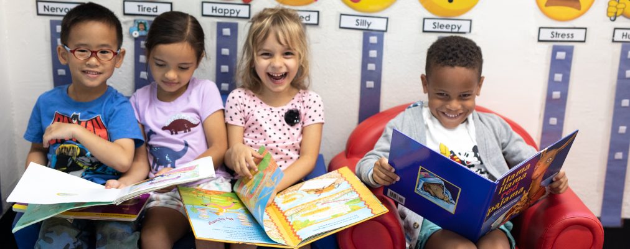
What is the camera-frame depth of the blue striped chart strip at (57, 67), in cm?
233.0
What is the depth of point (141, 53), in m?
2.330
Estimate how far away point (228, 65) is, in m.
2.336
